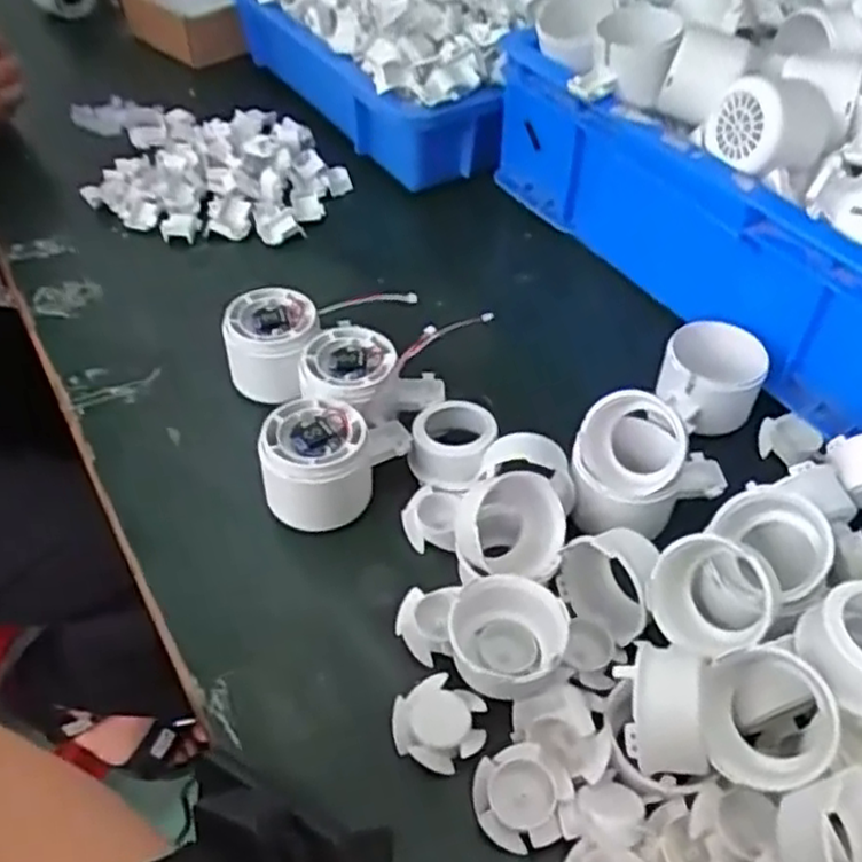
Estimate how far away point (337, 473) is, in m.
0.439
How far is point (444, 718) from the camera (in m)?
0.370
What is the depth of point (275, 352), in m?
0.501
